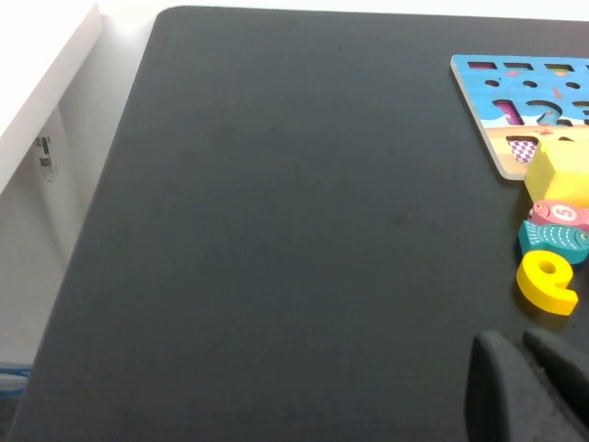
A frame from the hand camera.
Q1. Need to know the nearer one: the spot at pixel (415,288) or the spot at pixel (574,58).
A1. Should be the spot at pixel (415,288).

